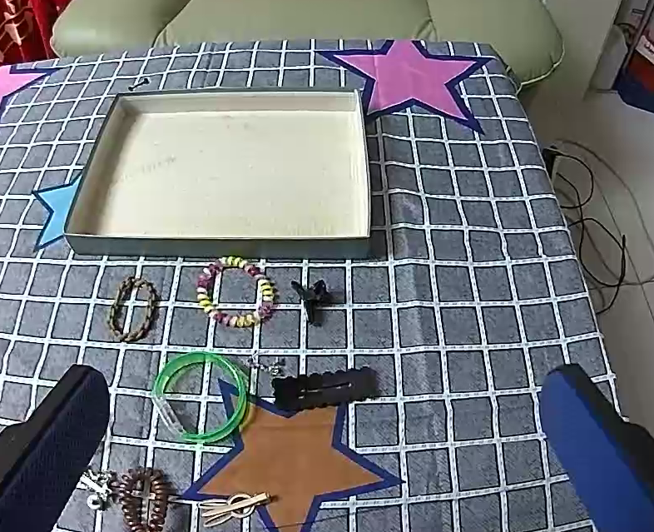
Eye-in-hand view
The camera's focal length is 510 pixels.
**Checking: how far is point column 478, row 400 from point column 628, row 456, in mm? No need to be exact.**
Approximately 343 millimetres.

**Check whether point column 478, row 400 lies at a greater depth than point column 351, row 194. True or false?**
False.

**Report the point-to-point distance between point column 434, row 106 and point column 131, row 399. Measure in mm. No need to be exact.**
Approximately 475 millimetres.

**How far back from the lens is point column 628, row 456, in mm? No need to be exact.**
Approximately 77 millimetres.

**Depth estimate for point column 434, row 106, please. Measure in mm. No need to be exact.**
Approximately 602 millimetres.

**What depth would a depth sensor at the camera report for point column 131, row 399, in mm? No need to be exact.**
Approximately 395 millimetres.

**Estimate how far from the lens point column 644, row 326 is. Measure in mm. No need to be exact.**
Approximately 1051 millimetres.

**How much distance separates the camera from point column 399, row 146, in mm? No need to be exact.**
Approximately 559 millimetres.

